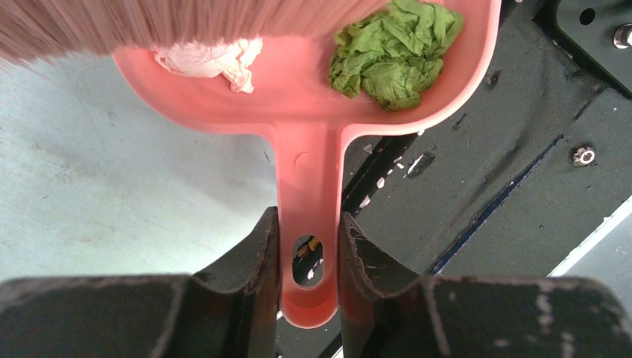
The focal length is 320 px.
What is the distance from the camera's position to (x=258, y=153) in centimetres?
16.0

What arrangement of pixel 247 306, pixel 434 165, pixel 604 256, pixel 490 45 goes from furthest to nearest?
pixel 604 256, pixel 434 165, pixel 490 45, pixel 247 306

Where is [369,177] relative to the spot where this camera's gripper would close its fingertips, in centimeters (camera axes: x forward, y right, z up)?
(1.9, 2.9, 1.9)

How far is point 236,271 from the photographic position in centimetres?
8.1

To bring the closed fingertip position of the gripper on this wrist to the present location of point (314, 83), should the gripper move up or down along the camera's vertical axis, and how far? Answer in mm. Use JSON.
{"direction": "up", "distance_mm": 61}

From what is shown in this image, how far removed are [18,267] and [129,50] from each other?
0.507 ft

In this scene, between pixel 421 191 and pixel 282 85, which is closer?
pixel 282 85

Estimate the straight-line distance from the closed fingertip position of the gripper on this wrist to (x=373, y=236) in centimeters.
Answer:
4.4

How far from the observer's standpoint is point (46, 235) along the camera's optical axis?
0.564 ft

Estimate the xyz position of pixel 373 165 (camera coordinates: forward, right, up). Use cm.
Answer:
(16.7, 2.9, 0.7)

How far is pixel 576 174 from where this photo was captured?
0.163m

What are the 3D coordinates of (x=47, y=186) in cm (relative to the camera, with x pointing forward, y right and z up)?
(16.2, -13.8, -0.3)

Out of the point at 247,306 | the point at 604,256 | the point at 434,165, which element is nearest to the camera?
the point at 247,306

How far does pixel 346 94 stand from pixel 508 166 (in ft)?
0.310

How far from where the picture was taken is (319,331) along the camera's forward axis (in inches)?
7.85

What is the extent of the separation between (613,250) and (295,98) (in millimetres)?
200

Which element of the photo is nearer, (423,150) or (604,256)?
(423,150)

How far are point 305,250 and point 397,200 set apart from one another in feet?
0.194

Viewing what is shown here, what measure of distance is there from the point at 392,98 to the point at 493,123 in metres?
0.061

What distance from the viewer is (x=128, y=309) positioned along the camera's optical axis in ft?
0.107

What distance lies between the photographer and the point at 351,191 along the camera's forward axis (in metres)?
0.172

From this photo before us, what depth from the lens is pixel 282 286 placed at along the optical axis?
0.125 meters

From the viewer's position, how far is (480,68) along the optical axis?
0.118 meters

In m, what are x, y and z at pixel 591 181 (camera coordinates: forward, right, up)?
(0.165, 0.142, -0.001)

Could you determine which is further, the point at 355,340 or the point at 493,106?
the point at 493,106

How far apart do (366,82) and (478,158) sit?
0.074 meters

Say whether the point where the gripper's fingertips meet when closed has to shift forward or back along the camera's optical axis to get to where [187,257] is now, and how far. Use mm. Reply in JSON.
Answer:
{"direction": "forward", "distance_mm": 30}
